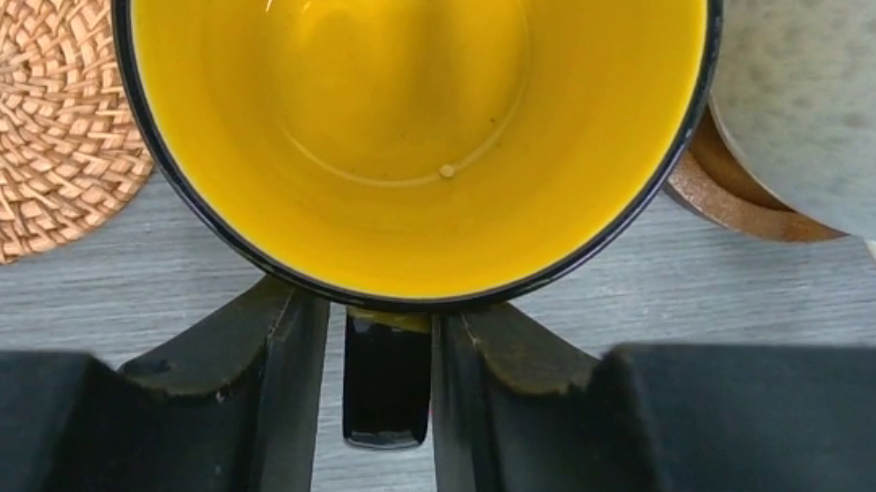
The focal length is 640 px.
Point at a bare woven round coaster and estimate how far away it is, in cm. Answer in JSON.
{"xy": [2, 139], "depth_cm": 17.7}
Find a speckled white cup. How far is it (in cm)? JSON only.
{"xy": [805, 102], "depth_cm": 12.4}
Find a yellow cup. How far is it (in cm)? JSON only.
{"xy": [416, 15], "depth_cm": 13.6}
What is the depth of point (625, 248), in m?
0.193
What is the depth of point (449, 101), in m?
0.139
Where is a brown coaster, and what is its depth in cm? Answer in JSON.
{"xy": [708, 180], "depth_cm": 18.0}
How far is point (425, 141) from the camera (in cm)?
13.9
